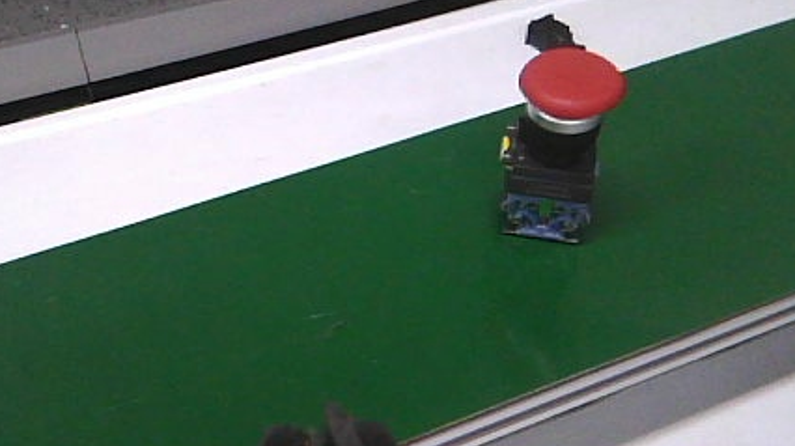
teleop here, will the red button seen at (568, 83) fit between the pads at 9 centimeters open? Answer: Yep
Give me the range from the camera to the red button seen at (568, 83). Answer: The red button seen at (568, 83) sits about 33.7 centimeters away.
